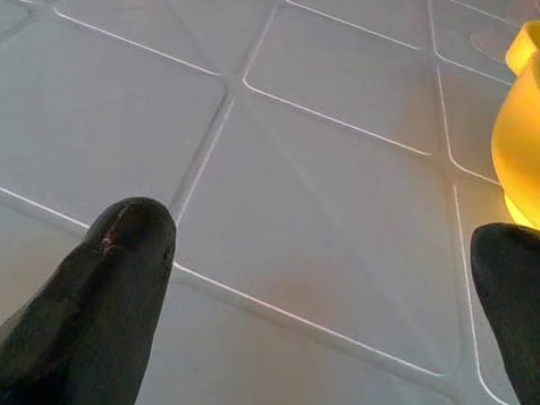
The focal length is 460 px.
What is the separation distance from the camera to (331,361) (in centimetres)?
13.4

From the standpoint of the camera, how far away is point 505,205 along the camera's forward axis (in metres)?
0.197

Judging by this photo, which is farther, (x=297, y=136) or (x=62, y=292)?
(x=297, y=136)

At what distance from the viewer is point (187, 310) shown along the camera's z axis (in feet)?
0.450

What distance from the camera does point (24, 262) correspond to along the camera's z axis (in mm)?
139

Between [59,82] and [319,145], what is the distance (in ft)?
0.375

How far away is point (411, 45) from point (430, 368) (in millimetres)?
215

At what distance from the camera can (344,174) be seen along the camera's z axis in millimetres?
191

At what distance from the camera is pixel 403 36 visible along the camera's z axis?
29.3 centimetres

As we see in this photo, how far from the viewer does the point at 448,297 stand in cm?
15.7

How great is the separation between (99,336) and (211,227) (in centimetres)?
9.6

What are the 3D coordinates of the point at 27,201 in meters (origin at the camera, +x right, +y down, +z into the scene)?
(-0.080, 0.000, 0.155)

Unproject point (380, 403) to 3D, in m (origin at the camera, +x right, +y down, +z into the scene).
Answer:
(0.031, 0.056, 0.127)

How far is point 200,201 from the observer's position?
167 millimetres

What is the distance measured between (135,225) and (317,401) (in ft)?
0.240

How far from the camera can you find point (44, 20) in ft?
0.753

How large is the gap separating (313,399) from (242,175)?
0.288 feet

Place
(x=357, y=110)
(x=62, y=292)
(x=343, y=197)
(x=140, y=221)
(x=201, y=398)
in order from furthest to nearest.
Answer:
(x=357, y=110), (x=343, y=197), (x=201, y=398), (x=140, y=221), (x=62, y=292)

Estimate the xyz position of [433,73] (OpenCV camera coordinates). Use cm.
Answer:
(9.7, -7.7, 26.8)

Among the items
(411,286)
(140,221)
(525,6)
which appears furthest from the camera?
(525,6)

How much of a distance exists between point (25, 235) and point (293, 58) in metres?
0.162

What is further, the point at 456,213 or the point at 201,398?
the point at 456,213

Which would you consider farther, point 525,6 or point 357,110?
point 525,6
